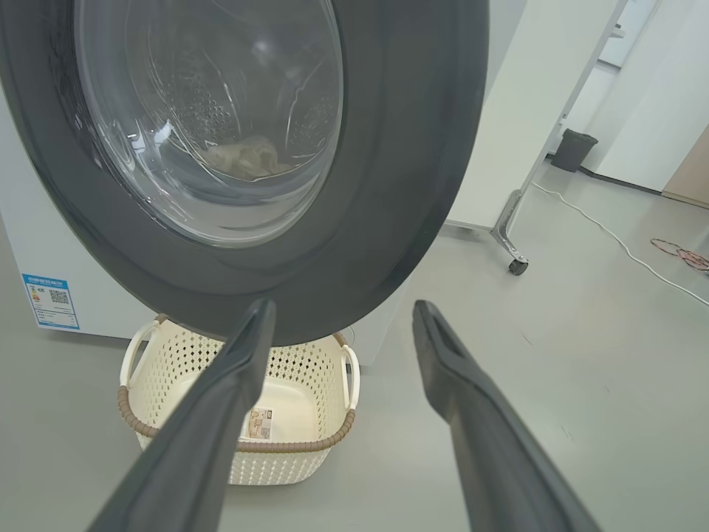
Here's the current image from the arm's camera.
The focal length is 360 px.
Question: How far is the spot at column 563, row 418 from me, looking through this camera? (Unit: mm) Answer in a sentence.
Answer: The spot at column 563, row 418 lies at roughly 752 mm from the camera.

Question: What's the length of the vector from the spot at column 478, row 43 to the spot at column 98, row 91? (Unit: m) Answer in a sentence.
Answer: The 3D distance between the spot at column 478, row 43 and the spot at column 98, row 91 comes to 0.412 m.

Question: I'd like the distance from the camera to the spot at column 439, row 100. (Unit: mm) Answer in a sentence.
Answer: Measured from the camera, the spot at column 439, row 100 is 211 mm away.

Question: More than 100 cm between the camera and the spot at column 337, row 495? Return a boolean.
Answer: False

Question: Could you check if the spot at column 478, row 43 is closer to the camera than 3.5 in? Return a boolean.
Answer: False

